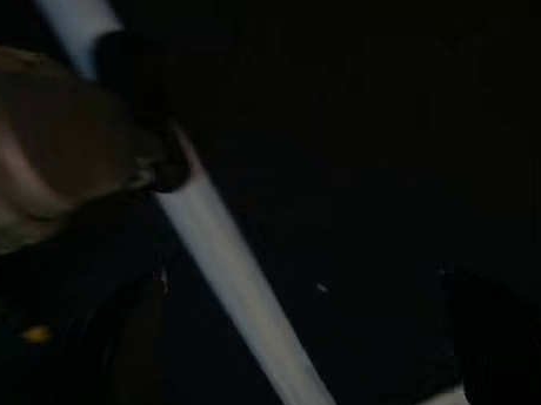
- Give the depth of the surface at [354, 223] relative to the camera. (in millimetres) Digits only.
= 586
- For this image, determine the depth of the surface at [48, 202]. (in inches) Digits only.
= 8.7
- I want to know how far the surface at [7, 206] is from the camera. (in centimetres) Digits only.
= 20.5
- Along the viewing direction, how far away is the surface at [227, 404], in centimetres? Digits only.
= 64.6
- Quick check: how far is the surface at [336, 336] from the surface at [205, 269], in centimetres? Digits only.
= 20.2
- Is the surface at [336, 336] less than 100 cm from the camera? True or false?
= true
